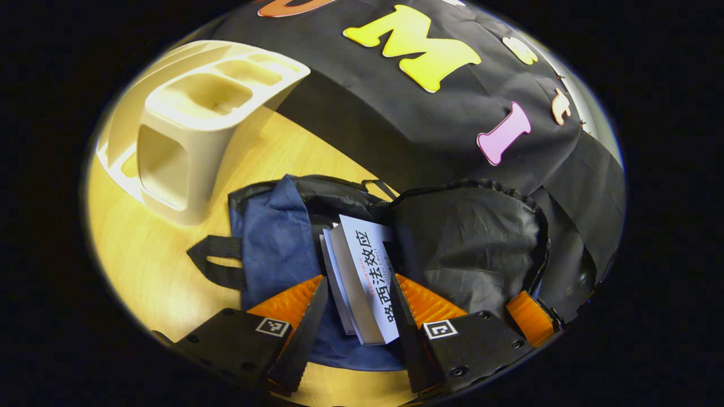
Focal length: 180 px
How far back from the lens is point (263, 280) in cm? 15.1 cm
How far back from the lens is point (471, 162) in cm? 52.8 cm
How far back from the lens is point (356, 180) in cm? 49.1 cm
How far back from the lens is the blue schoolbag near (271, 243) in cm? 17.9 cm
